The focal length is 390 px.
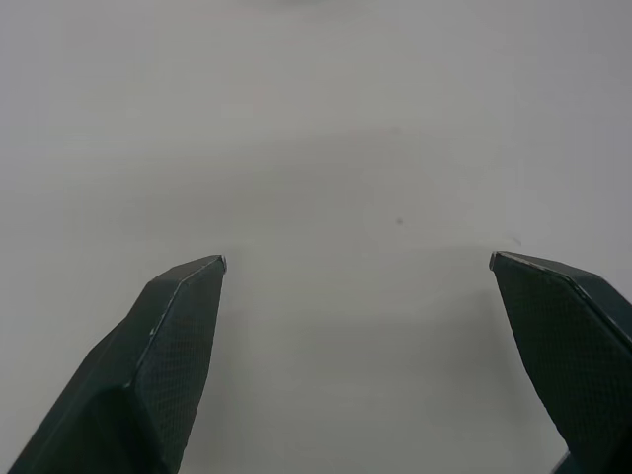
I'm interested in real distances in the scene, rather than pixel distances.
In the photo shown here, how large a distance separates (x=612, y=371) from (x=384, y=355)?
0.158 feet

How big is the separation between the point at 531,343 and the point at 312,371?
0.165 ft

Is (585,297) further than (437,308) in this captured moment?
No

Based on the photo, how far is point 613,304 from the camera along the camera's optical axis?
0.07m

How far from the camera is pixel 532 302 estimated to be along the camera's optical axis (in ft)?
0.27

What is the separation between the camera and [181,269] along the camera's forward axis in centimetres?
8.7

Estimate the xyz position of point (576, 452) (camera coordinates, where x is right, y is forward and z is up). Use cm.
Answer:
(4.6, 6.8, -3.8)

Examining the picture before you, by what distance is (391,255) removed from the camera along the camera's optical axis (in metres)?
0.11

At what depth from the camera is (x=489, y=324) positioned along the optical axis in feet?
0.31

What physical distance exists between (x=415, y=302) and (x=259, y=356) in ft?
0.14

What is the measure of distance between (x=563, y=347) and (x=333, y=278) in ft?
0.18

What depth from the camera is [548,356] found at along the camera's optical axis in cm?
7.6

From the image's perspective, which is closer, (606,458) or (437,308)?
(606,458)

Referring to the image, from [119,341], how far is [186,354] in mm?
14

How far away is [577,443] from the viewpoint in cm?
6.8

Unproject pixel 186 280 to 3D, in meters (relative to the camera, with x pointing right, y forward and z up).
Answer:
(-0.025, 0.076, -0.008)

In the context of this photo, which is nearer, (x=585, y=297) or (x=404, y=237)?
(x=585, y=297)

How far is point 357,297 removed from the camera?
0.10m

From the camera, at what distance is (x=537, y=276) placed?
8.0cm

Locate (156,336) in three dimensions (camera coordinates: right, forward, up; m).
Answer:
(-0.026, 0.062, -0.016)
